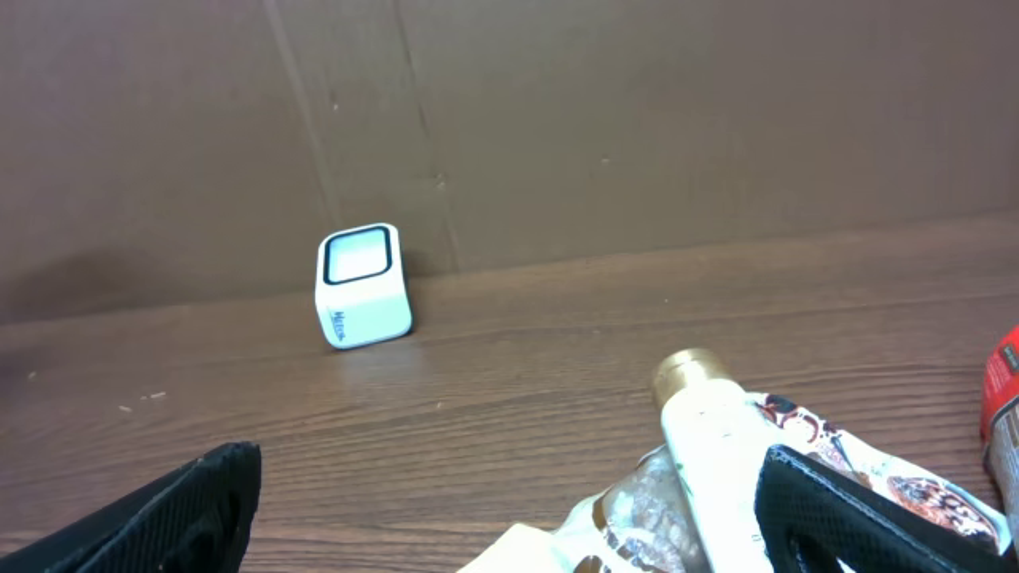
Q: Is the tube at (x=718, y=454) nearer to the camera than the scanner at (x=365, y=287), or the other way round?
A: the tube
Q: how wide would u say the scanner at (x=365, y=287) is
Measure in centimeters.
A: approximately 9.1 centimeters
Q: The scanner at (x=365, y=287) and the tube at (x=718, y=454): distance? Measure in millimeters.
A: approximately 366 millimeters
